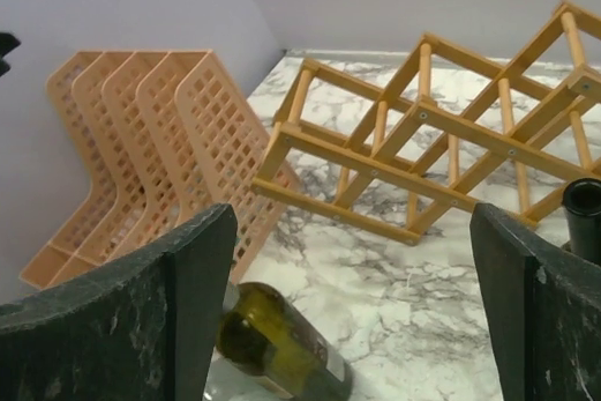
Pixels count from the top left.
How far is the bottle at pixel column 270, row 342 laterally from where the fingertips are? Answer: Left: 3.3 in.
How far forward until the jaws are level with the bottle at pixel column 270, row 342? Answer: ~2.8 in.
